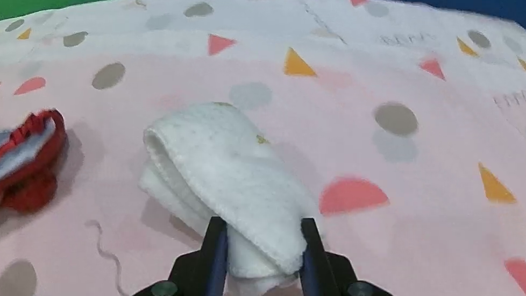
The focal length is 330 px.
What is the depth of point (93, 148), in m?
0.192
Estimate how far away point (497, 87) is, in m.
0.238
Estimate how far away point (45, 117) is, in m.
0.170
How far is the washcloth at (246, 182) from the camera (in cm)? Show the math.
Actual size ~ 4.2 cm
Edge pixels: (191, 228), (277, 157)
Size in the image = sqrt((277 - 191)**2 + (228 - 157)**2) = 112 px
Distance from the camera = focal length * actual size / size in the image = 330 * 4.2 / 112 = 12.4 cm
